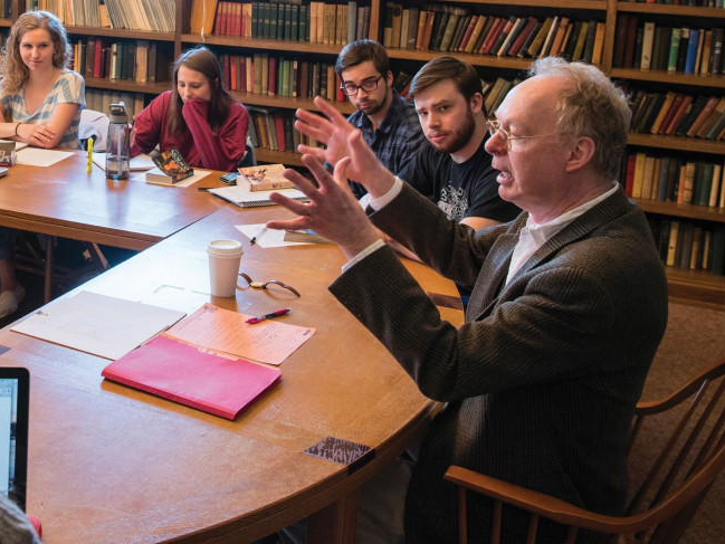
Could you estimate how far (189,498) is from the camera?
3.62 ft

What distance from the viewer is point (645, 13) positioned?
155 inches

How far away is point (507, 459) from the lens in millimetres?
1343

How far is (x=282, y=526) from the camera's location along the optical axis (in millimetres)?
1131

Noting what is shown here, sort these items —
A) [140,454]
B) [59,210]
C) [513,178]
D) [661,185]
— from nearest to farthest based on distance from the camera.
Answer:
[140,454] < [513,178] < [59,210] < [661,185]

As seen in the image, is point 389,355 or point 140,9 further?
point 140,9

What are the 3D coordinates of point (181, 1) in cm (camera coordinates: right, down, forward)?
(-101, -150, 431)

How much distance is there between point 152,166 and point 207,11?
178 centimetres

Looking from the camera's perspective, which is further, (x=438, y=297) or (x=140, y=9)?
(x=140, y=9)

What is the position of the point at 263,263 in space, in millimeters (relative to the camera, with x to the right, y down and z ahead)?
(-264, -24, 2054)

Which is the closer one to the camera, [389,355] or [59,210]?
[389,355]

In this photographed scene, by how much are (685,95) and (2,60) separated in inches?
130

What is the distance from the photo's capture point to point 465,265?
5.97 feet

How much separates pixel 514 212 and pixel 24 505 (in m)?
1.68

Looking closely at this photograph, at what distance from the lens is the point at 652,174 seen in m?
4.07

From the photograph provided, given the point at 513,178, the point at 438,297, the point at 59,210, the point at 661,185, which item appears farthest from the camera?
the point at 661,185

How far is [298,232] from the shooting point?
227 cm

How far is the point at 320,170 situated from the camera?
1213mm

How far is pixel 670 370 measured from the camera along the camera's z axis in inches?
125

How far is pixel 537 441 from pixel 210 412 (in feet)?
1.84

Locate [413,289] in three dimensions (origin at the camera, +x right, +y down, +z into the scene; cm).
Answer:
(8, 3, 123)

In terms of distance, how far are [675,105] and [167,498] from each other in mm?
3589

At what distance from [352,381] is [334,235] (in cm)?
34
